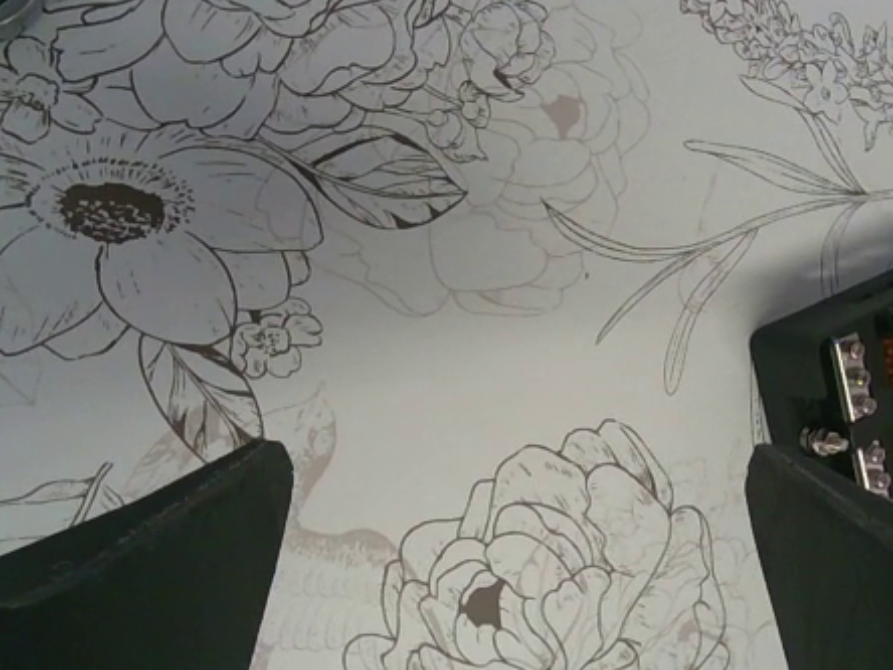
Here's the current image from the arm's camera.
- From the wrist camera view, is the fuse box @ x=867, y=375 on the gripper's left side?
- no
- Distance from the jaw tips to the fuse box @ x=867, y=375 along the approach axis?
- around 86 millimetres
